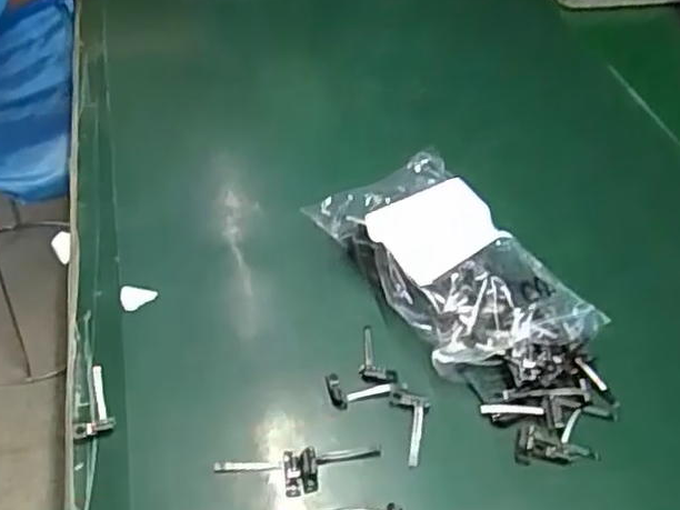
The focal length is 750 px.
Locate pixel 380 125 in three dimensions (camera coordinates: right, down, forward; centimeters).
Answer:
(3.7, -11.9, 69.0)

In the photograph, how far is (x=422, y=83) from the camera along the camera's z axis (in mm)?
659

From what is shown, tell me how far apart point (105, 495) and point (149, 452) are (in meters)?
0.03

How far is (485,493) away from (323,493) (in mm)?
69

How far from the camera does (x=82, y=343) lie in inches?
14.33

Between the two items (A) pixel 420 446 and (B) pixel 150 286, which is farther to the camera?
(B) pixel 150 286

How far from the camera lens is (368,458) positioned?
0.33 m

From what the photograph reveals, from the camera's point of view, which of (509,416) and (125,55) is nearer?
(509,416)

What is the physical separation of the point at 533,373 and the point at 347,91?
38.6cm

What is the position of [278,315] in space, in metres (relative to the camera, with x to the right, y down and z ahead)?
(-0.032, 0.031, 0.383)

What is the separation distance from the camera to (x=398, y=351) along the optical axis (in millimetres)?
372

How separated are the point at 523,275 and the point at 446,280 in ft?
0.13

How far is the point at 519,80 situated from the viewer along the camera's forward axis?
69.2 centimetres

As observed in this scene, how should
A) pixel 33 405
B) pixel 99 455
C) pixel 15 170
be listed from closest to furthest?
pixel 99 455 → pixel 15 170 → pixel 33 405

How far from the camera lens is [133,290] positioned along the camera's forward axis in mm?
388

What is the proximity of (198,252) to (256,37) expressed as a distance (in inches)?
13.65

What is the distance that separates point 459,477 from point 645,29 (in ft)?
1.62

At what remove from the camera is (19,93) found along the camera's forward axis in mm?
795

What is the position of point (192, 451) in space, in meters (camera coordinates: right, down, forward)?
(-0.065, 0.087, 0.329)

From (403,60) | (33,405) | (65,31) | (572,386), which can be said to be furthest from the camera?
(33,405)

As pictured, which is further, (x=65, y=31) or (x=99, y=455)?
(x=65, y=31)

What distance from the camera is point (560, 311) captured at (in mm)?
373

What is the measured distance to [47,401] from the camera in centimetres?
116.3
